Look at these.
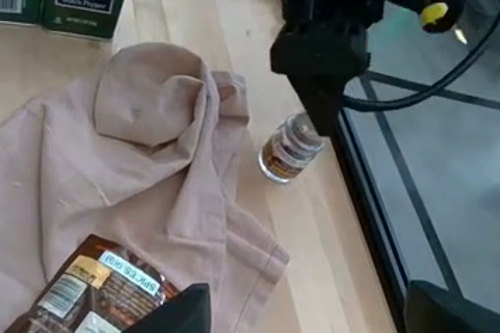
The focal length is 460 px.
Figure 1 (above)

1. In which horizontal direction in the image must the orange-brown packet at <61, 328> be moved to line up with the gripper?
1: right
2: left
1
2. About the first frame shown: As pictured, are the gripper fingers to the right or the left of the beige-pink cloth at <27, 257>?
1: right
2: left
1
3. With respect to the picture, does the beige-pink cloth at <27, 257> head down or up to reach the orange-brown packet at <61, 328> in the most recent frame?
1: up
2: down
2
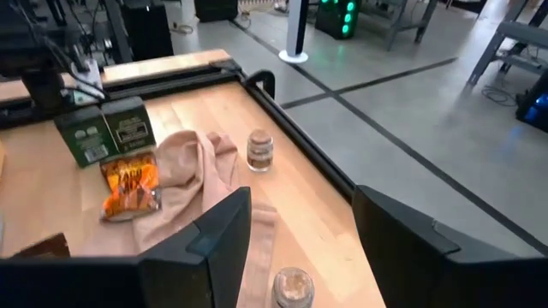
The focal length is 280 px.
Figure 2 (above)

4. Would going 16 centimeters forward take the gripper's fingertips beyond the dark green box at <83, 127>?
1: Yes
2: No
2
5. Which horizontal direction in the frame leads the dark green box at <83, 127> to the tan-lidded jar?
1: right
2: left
1
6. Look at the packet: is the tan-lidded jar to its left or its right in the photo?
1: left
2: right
2
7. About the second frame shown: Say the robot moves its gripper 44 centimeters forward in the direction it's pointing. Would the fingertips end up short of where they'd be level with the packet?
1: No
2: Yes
1
